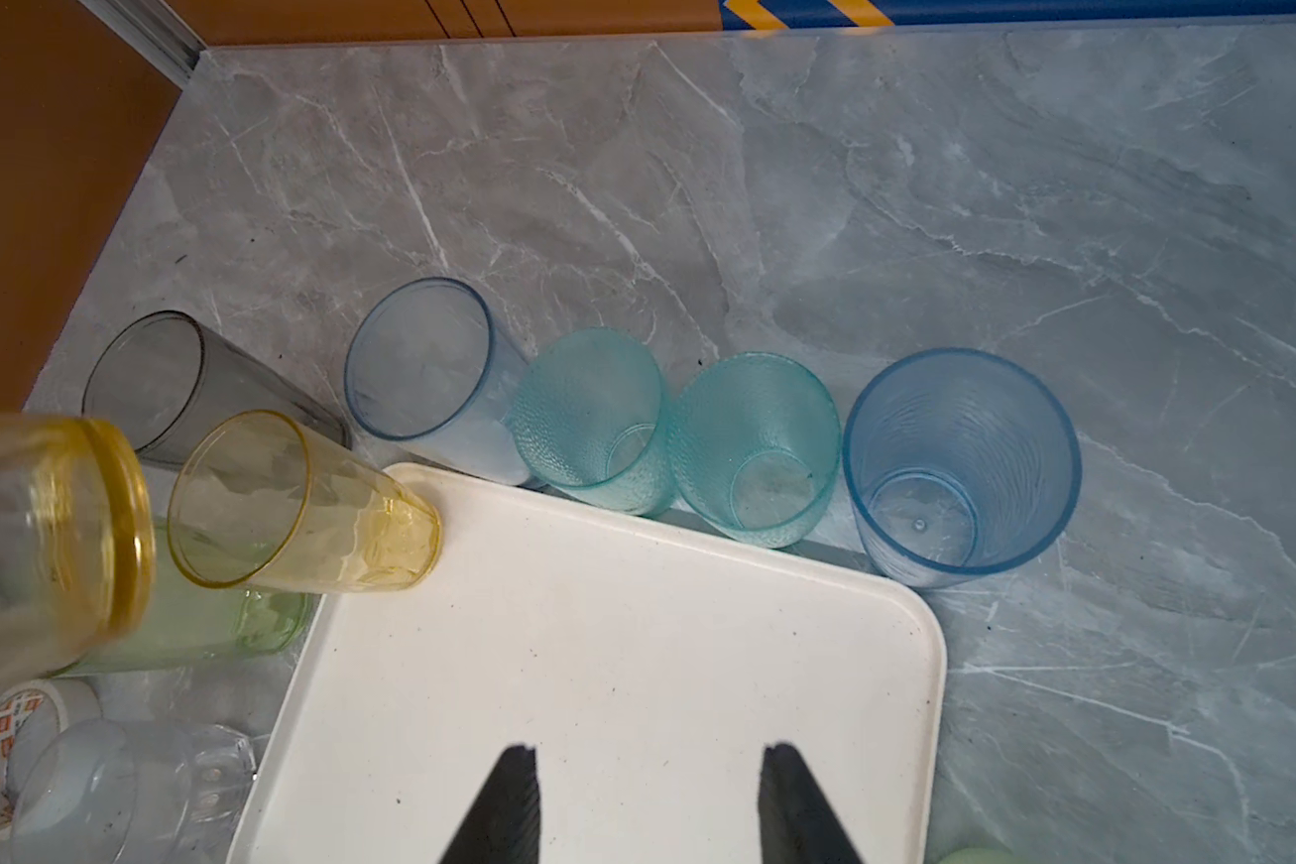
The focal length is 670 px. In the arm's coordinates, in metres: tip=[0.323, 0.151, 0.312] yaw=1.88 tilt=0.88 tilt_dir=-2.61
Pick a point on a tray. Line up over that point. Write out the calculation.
Tray: pixel (638, 646)
Where the gripper would land: (797, 709)
Error right in the image ≈ -0.090 m
Error up in the image ≈ 0.032 m
Image right, in the arm's axes = (cos(yaw), sin(yaw)) = (cos(1.88), sin(1.88)) = (-0.304, 0.953)
Image up, in the arm's axes = (-sin(yaw), cos(yaw)) = (-0.953, -0.304)
Move = error right × image right + error up × image up = -0.090 × (-0.304, 0.953) + 0.032 × (-0.953, -0.304) = (-0.003, -0.095) m
Target = tip + move = (0.323, 0.151) + (-0.003, -0.095) = (0.320, 0.056) m
Length of the move = √((-0.003)² + (-0.095)²) = 0.095 m
Lined up before the move (within 0.02 m)? 0.095 ≥ 0.02, so no
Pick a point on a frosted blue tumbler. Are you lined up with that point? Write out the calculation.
Frosted blue tumbler: pixel (962, 530)
Where the gripper would land: (797, 709)
Error right in the image ≈ 0.098 m
Error up in the image ≈ 0.085 m
Image right, in the arm's axes = (cos(yaw), sin(yaw)) = (cos(1.88), sin(1.88)) = (-0.304, 0.953)
Image up, in the arm's axes = (-sin(yaw), cos(yaw)) = (-0.953, -0.304)
Move = error right × image right + error up × image up = 0.098 × (-0.304, 0.953) + 0.085 × (-0.953, -0.304) = (-0.111, 0.068) m
Target = tip + move = (0.323, 0.151) + (-0.111, 0.068) = (0.212, 0.219) m
Length of the move = √((-0.111)² + 0.068²) = 0.130 m
Lined up (within 0.02 m)? 0.130 ≥ 0.02, so no
